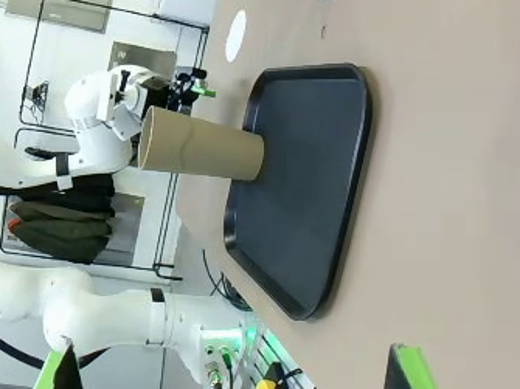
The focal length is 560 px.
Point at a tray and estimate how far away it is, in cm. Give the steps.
Position in the image: (287, 217)
Endpoints: (270, 296), (319, 65)
Span in pixels = sqrt((319 - 270)^2 + (296 - 65)^2) = 236 px
Real span: about 26.6 cm
Depth = focal length * real span / span in pixels = 560 * 26.6 / 236 = 63.1 cm
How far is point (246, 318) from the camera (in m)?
1.069
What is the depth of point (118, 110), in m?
0.884
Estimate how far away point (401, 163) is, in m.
0.449
